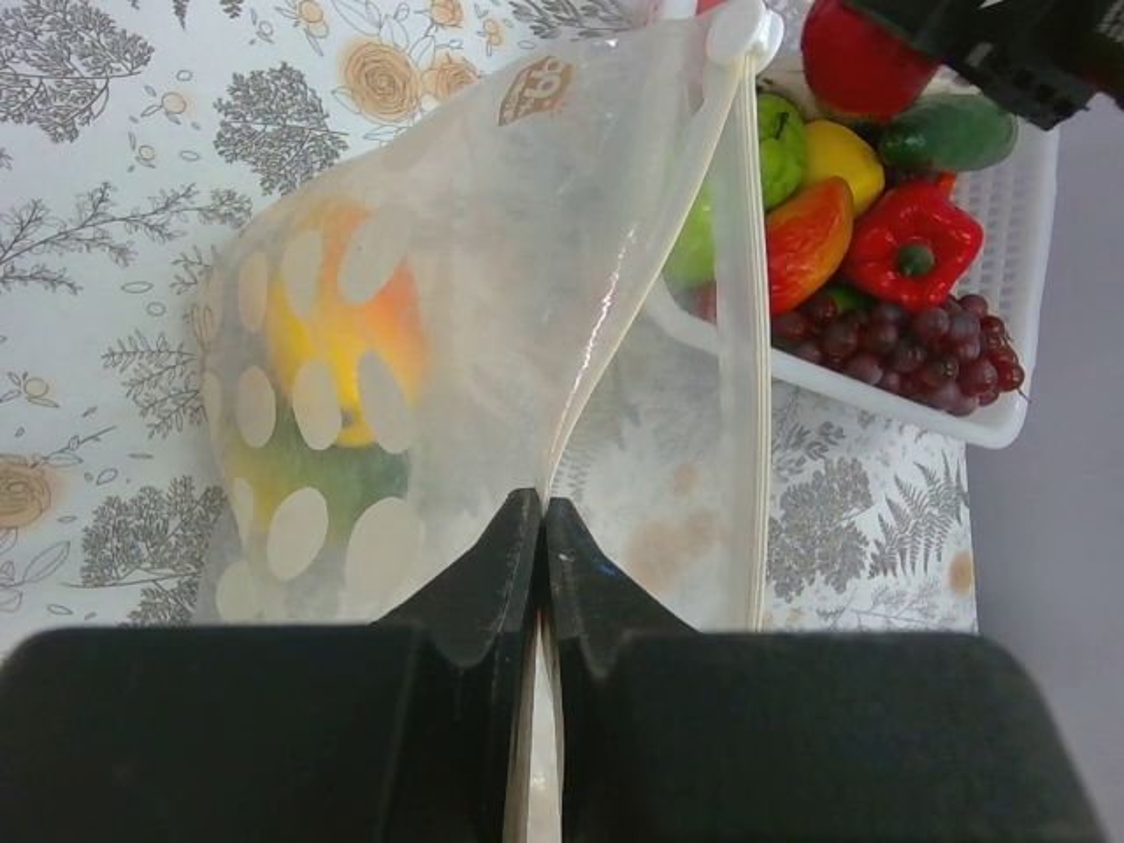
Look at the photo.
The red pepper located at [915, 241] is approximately 0.073 m in width.
